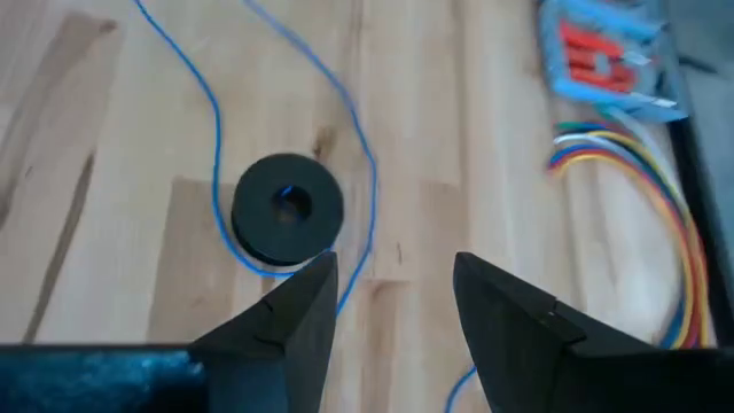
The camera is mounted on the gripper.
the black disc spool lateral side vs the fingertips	left
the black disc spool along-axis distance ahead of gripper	4.9 inches
